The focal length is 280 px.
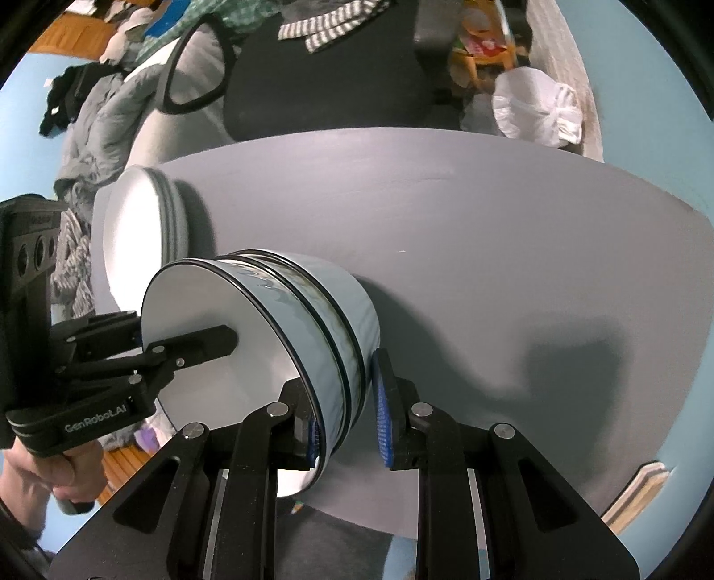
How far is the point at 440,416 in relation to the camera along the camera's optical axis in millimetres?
72

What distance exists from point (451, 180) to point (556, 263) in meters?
0.09

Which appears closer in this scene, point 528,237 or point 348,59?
point 528,237

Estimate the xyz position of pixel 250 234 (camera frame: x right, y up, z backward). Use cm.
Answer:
(-8.1, 4.6, -21.6)

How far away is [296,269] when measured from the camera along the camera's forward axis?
106 millimetres

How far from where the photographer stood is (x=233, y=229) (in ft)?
0.73

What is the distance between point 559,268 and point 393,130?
0.461ft

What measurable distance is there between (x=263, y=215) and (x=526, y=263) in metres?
0.19

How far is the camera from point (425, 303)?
0.17m

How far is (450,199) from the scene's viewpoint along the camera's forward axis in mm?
155

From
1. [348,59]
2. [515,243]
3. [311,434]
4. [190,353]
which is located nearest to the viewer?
[311,434]

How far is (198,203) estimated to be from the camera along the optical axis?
237 mm

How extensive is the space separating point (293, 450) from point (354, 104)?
0.47 m

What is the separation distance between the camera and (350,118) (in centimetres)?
38.7

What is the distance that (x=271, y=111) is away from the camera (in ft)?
1.42

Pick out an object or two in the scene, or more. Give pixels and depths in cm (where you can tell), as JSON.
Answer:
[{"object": "striped cloth", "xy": [330, 26]}, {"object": "black chair", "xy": [338, 75], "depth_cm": 37.5}, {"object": "plates", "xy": [133, 232], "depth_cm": 27.6}, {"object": "white plastic bag", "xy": [535, 106], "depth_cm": 33.9}]

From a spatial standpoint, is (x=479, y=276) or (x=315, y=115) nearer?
(x=479, y=276)

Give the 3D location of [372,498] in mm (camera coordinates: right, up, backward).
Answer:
(25, -207, -214)
